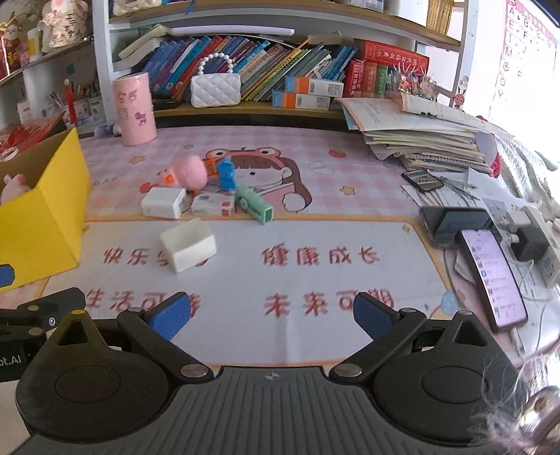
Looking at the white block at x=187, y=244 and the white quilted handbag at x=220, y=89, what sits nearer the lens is the white block.
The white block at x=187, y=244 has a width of 5.4 centimetres.
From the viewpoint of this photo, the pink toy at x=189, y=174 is 34.6 centimetres away.
